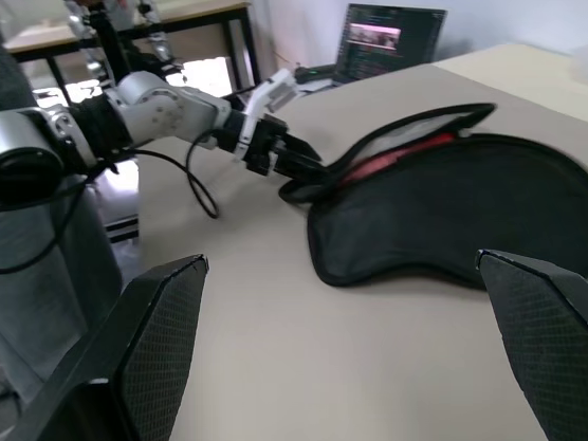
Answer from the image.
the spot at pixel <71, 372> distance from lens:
6 cm.
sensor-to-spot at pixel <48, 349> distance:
77 cm.
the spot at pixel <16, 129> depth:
35 cm.
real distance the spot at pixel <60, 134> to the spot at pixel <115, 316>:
37 cm.
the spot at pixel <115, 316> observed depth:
7 cm.
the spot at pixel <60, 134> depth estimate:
38 cm.
